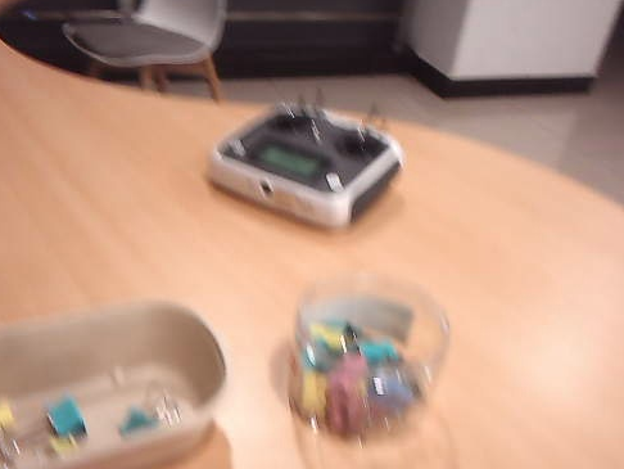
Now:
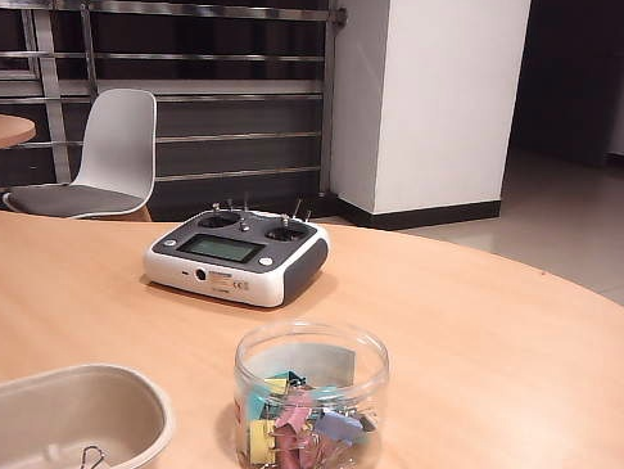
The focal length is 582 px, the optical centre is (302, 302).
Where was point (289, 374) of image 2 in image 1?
[346, 326]
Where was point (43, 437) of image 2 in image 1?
[110, 359]
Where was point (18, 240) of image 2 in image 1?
[83, 114]
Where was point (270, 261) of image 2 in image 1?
[338, 182]
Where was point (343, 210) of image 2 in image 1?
[419, 67]
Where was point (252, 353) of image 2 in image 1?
[312, 302]
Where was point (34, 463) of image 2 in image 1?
[103, 384]
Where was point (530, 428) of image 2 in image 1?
[578, 404]
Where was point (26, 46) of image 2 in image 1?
out of view
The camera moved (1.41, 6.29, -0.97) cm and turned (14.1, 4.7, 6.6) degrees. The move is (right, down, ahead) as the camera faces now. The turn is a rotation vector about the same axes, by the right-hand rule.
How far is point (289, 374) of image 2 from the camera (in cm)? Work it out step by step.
Match in image 1: (346, 326)
Lens distortion: small
With the camera's turn undone = (346, 326) rotated by (-14.1, -4.7, -6.6) degrees = (310, 471)
Disparity in y = 471 - 374 = 97 px
Pixels from centre = 471 - 302 = 169 px
Depth = (focal length · move down - pixels from centre · move ahead) / disparity = (582 · 6.29 - 169 · (-0.97)) / 97 = (3660.78 - (-163.93)) / 97 = 3824.71 / 97 = 39.4 cm
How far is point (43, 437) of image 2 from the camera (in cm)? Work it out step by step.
Match in image 1: (110, 359)
Lens distortion: small
With the camera's turn undone = (110, 359) rotated by (-14.1, -4.7, -6.6) degrees = (59, 542)
Disparity in y = 542 - 437 = 105 px
Pixels from centre = 542 - 302 = 240 px
Depth = (focal length · move down - pixels from centre · move ahead) / disparity = (582 · 6.29 - 240 · (-0.97)) / 105 = (3660.78 - (-232.8)) / 105 = 3893.58 / 105 = 37.1 cm
